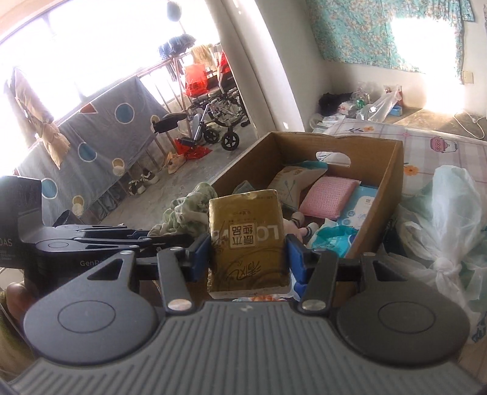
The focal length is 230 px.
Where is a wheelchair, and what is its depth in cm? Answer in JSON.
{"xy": [212, 112], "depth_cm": 182.5}
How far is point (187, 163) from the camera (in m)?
2.195
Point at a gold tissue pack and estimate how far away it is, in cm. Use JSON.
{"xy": [248, 239], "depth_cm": 11.8}
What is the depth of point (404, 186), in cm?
37.7
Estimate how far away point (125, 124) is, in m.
2.034
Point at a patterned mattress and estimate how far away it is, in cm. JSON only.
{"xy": [432, 145], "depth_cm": 41.3}
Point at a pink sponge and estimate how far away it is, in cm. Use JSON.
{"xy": [329, 194], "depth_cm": 39.9}
